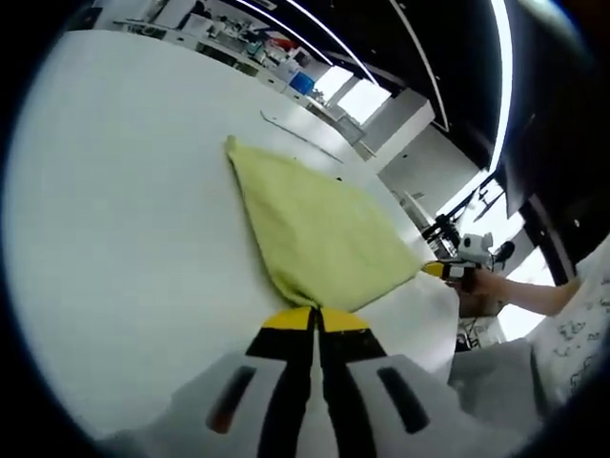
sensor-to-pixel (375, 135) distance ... 4.09 m
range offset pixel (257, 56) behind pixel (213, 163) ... 3.74 m
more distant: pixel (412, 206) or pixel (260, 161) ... pixel (412, 206)
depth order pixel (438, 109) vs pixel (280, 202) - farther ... pixel (438, 109)
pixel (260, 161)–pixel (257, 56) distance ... 5.97 m
